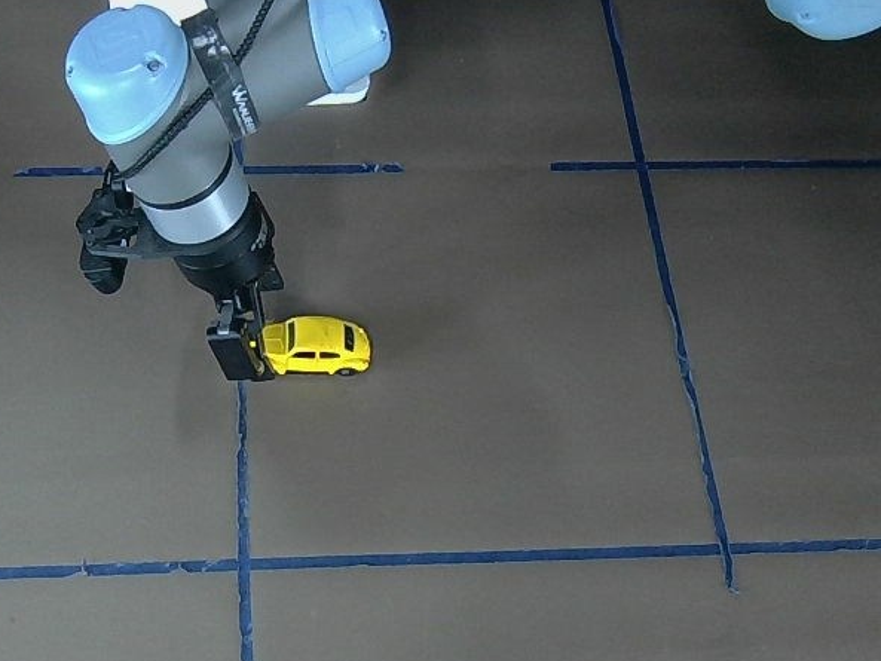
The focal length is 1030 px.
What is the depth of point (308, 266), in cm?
95.2
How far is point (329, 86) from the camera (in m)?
0.650
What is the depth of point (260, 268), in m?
0.776
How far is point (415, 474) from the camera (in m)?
0.871
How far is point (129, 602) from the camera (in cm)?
81.6
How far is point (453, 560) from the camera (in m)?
0.846
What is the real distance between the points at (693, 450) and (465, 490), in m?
0.204
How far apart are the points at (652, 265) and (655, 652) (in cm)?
37.3
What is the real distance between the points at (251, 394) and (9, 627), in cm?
27.7
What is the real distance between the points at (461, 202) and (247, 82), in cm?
40.5
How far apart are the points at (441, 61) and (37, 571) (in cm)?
65.6
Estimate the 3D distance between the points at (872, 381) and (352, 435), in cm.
47.7
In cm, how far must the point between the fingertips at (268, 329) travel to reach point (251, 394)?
5.8
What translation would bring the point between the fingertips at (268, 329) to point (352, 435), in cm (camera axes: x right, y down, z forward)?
7.3, 9.3, -0.8
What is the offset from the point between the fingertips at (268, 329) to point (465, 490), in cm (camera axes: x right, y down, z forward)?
16.9, 14.0, -2.0
